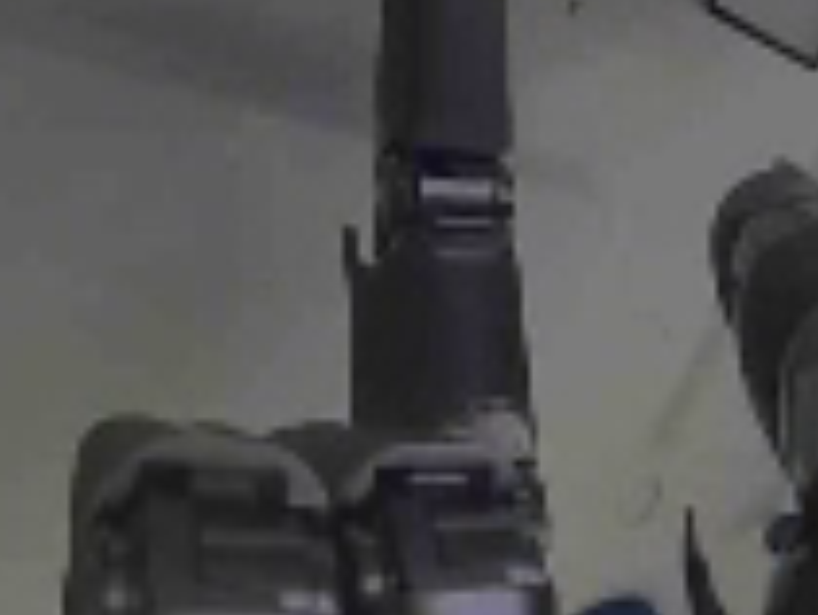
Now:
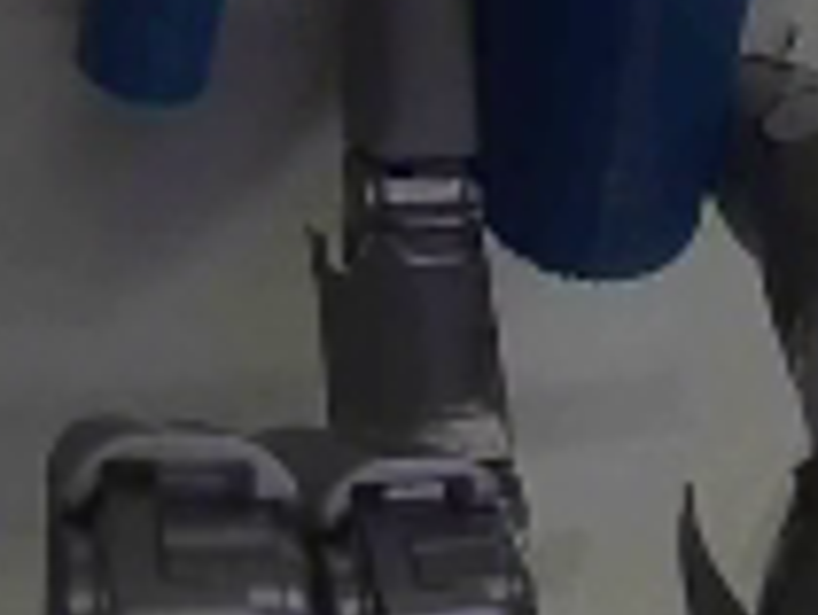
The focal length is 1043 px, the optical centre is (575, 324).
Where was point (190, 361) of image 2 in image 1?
out of view
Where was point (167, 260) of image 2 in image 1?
out of view
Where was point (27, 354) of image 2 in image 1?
out of view
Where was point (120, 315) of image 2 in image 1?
out of view
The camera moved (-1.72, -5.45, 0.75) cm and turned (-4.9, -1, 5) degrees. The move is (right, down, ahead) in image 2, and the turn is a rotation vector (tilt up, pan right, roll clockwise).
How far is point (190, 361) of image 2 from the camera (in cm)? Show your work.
Same point in image 1: out of view, so can't triangulate
Depth by eye: about 13.8 cm
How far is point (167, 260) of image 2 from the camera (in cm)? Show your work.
Same point in image 1: out of view, so can't triangulate
Depth by eye: about 12.8 cm
